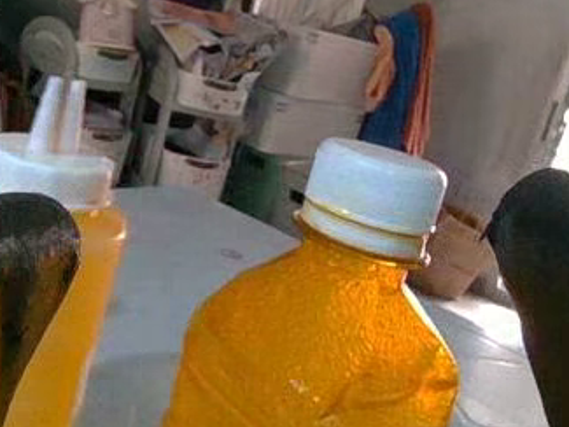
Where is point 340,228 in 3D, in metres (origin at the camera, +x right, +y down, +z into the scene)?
(0.011, 0.003, 0.151)

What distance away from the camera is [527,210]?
9.7 centimetres

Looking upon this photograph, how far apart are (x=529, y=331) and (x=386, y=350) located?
0.185 ft

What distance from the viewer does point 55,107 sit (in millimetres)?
188

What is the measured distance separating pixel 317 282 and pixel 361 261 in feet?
0.03

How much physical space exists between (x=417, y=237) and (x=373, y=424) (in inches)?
1.55

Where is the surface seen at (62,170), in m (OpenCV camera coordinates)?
(-0.059, -0.011, 0.184)

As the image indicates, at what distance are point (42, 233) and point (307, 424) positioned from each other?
77 millimetres

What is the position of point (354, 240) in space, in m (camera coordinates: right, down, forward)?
(0.014, 0.005, 0.150)

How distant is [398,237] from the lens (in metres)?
0.15

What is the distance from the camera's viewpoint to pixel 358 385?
14.5 centimetres

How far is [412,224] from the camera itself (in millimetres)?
150

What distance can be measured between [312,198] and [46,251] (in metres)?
0.08

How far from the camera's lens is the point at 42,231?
0.09m

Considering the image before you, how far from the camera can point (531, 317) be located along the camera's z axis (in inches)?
3.71

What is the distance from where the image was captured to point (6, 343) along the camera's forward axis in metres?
0.08

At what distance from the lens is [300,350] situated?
0.481ft

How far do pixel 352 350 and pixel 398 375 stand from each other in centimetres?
1.1
